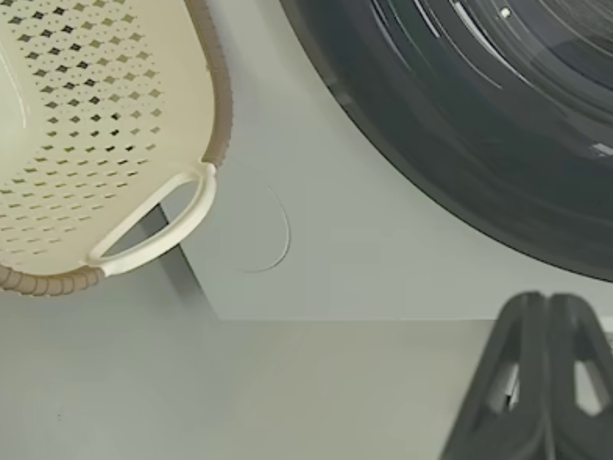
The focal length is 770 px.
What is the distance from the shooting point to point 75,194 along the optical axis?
0.492 m

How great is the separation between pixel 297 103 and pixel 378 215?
92 millimetres

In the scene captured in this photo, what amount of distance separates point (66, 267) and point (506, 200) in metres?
0.227

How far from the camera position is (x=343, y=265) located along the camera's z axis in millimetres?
570

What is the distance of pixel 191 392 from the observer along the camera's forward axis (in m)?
0.692

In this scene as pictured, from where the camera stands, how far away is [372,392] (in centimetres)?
96.3

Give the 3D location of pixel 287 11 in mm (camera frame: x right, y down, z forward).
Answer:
(-10, -120, 435)

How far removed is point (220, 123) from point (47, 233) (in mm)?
115

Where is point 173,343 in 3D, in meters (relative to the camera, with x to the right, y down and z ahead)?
(-0.100, 0.092, 0.677)

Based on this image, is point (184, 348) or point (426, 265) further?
point (184, 348)

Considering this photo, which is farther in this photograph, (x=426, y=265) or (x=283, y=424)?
(x=283, y=424)

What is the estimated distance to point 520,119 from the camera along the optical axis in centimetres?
41.6

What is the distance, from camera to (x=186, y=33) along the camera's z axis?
19.74 inches

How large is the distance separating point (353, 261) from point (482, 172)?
157mm

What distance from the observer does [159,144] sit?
506 mm

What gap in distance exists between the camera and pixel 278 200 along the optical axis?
56.1 centimetres

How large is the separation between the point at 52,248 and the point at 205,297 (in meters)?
0.280

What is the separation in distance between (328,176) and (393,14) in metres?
0.144

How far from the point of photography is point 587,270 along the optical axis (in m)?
0.426

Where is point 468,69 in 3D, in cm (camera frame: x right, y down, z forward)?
(8.9, -8.9, 41.8)

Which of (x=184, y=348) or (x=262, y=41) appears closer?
(x=262, y=41)
